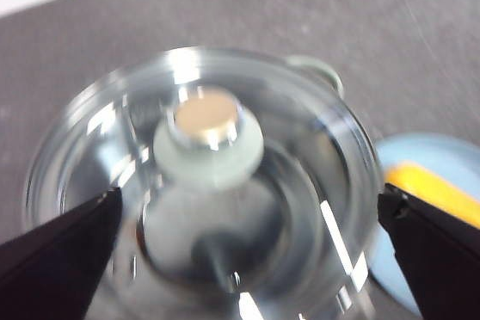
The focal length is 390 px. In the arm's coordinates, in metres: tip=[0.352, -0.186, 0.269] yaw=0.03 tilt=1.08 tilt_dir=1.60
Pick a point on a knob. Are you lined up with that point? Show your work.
Knob: pixel (208, 137)
Spot straight below the gripper: (251, 313)
Error right in the image ≈ -0.026 m
Error up in the image ≈ 0.075 m
Image right, in the arm's axes = (cos(yaw), sin(yaw)) = (cos(0.03), sin(0.03)) = (1.000, 0.030)
Image up, in the arm's axes = (-sin(yaw), cos(yaw)) = (-0.030, 1.000)
Move = error right × image right + error up × image up = -0.026 × (1.000, 0.030) + 0.075 × (-0.030, 1.000) = (-0.028, 0.074) m
Target = tip + move = (0.352, -0.186) + (-0.028, 0.074) = (0.324, -0.112) m
Length of the move = √((-0.028)² + 0.074²) = 0.079 m
Lined up (within 0.02 m)? 0.079 ≥ 0.02, so no
